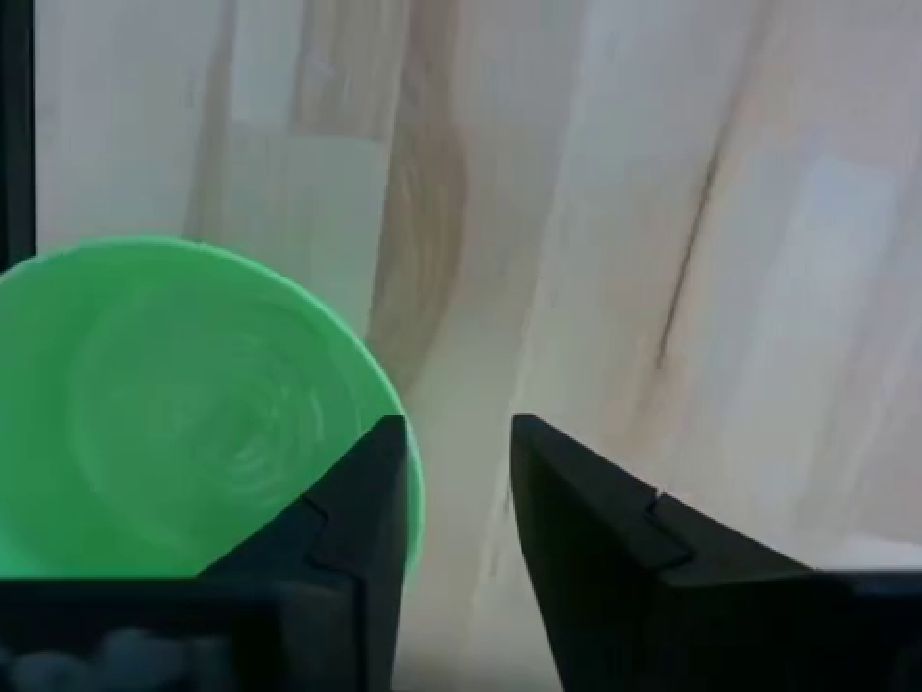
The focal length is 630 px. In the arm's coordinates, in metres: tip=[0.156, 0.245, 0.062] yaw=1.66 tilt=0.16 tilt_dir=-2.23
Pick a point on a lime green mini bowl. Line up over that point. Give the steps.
Lime green mini bowl: at (148, 423)
Going straight down, the gripper lands at: (482, 349)
Error right in the image ≈ -0.096 m
Error up in the image ≈ -0.023 m
Image right, in the arm's axes = (cos(yaw), sin(yaw)) = (cos(1.66), sin(1.66)) = (-0.089, 0.996)
Image up, in the arm's axes = (-sin(yaw), cos(yaw)) = (-0.996, -0.089)
Move = error right × image right + error up × image up = -0.096 × (-0.089, 0.996) + (-0.023) × (-0.996, -0.089) = (0.031, -0.094) m
New position = tip + move = (0.156, 0.245) + (0.031, -0.094) = (0.187, 0.151) m
Length of the move = √(0.031² + (-0.094)²) = 0.099 m
Already lined up (within 0.02 m)? 0.099 ≥ 0.02, so no
